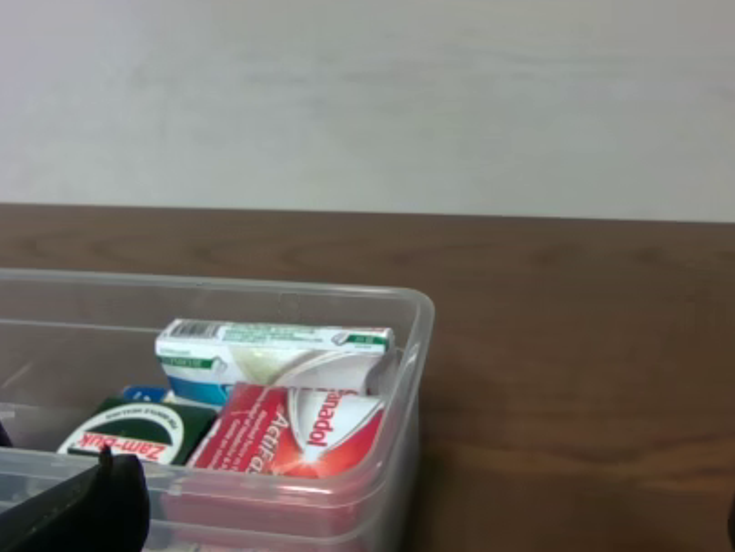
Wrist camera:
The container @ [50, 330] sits 333 mm from the gripper's fingertips.
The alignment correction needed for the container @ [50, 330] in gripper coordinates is 227 mm to the left and 91 mm down.
